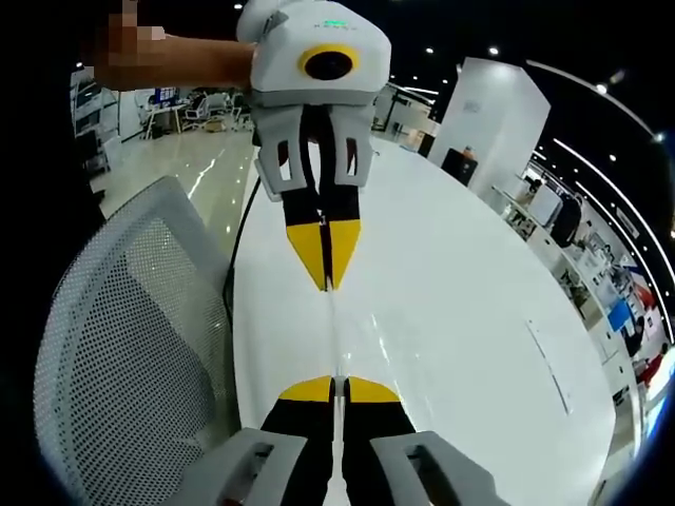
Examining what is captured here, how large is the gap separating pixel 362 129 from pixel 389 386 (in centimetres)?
26.4

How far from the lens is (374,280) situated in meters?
0.363

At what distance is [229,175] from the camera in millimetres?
2293

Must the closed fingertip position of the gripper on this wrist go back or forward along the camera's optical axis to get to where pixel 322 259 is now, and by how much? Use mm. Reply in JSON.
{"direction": "forward", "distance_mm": 30}

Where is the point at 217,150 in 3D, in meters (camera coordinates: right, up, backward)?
(-1.940, 2.004, -2.892)

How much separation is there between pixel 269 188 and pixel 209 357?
0.204m

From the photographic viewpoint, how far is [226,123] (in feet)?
12.730

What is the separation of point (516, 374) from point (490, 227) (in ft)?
2.293

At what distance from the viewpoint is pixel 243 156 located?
9.213 feet

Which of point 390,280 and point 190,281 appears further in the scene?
point 390,280

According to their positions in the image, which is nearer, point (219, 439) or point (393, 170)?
point (219, 439)

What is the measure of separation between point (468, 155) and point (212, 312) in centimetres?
241.5

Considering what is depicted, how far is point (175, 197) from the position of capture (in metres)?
0.211

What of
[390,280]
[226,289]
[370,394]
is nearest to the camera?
[370,394]

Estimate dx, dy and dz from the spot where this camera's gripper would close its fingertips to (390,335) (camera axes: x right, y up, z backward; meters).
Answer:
(0.062, -0.031, -0.166)

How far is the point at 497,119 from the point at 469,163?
1.931ft

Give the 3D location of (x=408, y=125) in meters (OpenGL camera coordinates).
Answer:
(1.673, 3.434, -4.236)

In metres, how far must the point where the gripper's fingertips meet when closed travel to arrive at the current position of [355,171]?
0.129

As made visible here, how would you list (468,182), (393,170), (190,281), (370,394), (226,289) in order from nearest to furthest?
(370,394) → (190,281) → (226,289) → (393,170) → (468,182)

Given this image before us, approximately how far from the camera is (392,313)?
32.3 centimetres

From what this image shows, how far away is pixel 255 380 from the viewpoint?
0.689ft

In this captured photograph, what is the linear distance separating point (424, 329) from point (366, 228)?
25.0 centimetres

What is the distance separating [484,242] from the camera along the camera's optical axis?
0.621 meters

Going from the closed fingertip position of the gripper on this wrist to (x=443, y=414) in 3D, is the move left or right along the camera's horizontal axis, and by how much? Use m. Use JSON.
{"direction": "right", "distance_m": 0.124}

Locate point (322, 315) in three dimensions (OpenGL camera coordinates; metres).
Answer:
(-0.019, -0.056, -0.291)

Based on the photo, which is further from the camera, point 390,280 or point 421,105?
point 421,105

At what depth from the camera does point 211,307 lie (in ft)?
0.848
